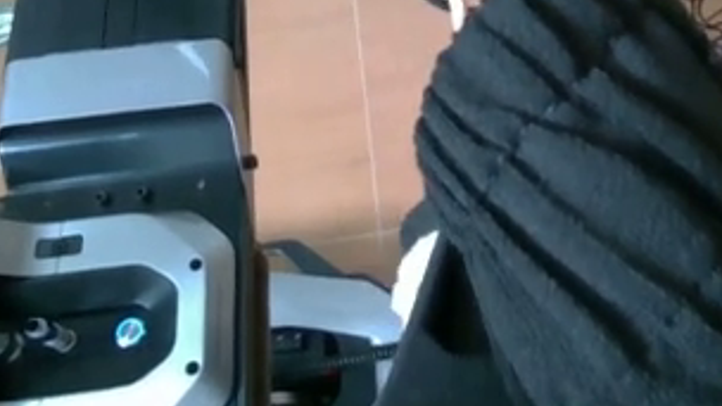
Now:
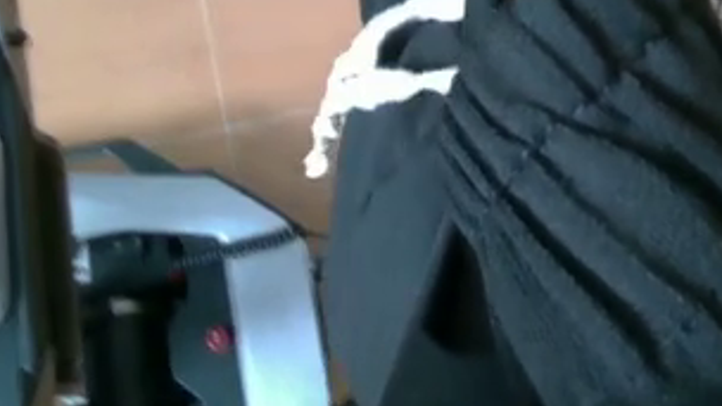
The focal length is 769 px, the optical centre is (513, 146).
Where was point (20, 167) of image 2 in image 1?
[246, 273]
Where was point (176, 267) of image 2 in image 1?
[331, 364]
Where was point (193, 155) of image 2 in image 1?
[351, 258]
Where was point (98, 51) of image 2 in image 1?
[274, 156]
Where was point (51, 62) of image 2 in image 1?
hidden
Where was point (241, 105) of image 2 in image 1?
[395, 212]
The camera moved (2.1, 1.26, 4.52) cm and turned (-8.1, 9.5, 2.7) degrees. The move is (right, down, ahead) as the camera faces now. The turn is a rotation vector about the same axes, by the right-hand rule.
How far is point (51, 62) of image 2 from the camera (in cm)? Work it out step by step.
Match in image 1: hidden, so can't triangulate
Depth by eye: about 126.5 cm
